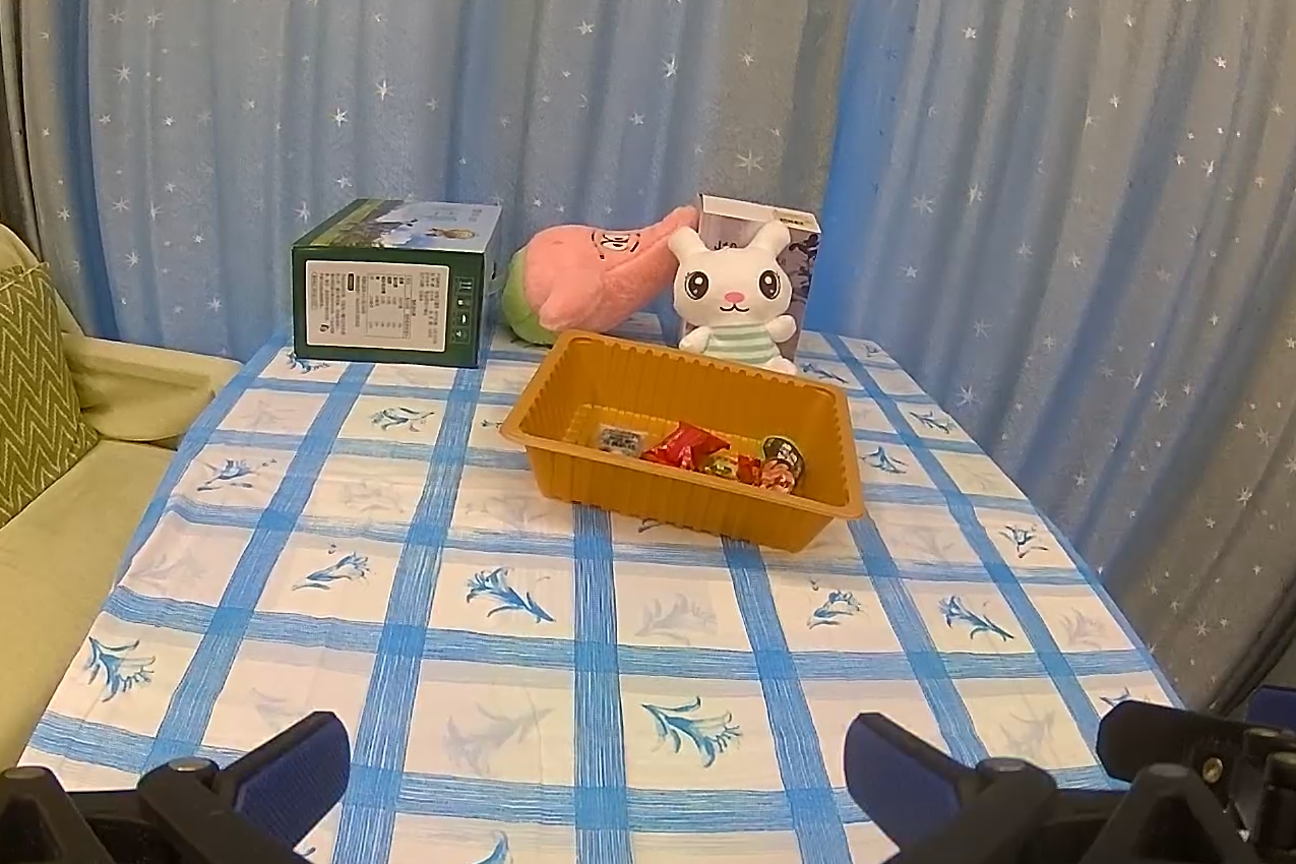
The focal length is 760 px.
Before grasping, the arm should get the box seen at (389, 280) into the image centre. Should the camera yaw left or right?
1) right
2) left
2
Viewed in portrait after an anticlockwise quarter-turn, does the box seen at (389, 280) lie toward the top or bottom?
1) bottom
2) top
1
